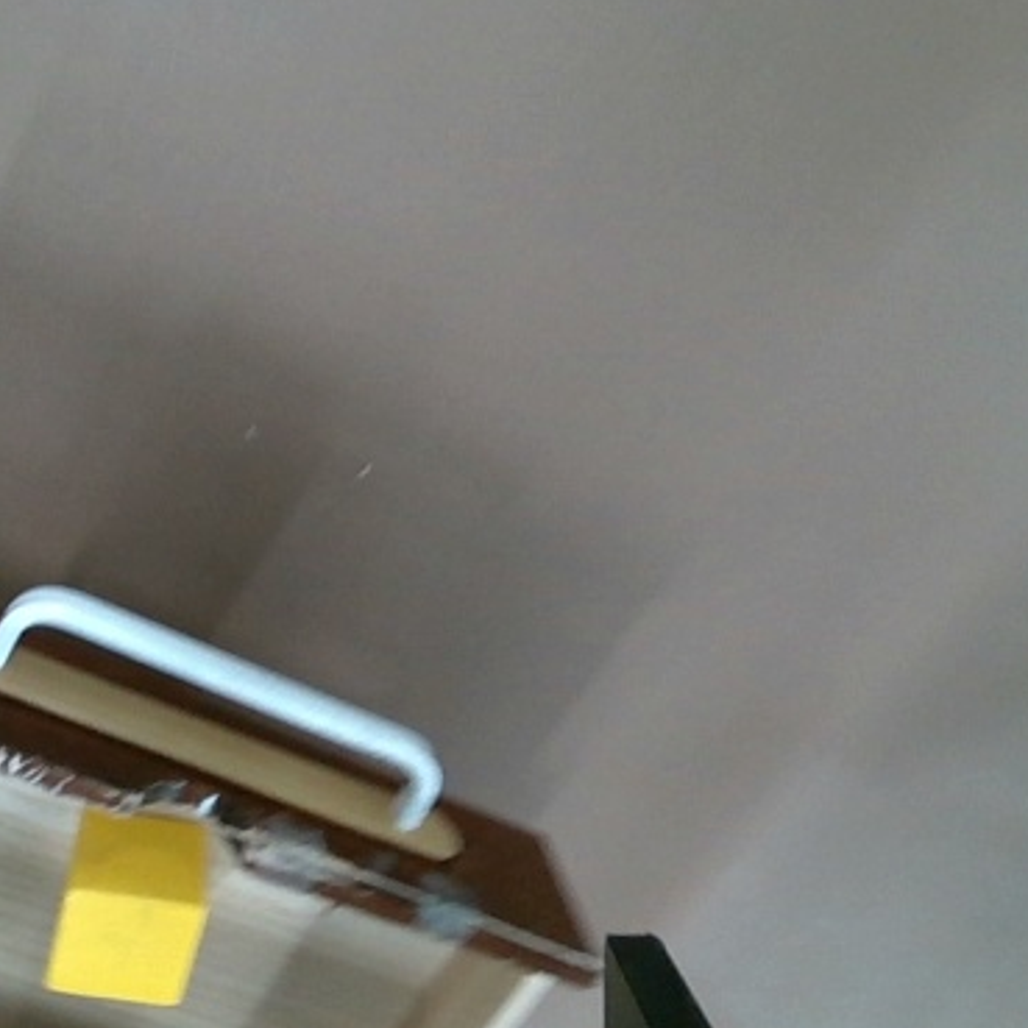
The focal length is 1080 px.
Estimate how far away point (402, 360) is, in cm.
46.9
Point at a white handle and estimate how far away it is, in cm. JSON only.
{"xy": [84, 617], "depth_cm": 34.4}
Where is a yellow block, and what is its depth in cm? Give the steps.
Pixel: (140, 870)
Edge pixels: (64, 892), (205, 923)
Span in pixels = √((205 − 64)² + (923 − 892)²) = 144 px
Physical span ≈ 5.0 cm
Depth = focal length × physical span ÷ span in pixels = 1080 × 5.0 ÷ 144 = 37.5 cm
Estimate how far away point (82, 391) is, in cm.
46.0
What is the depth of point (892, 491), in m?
0.521
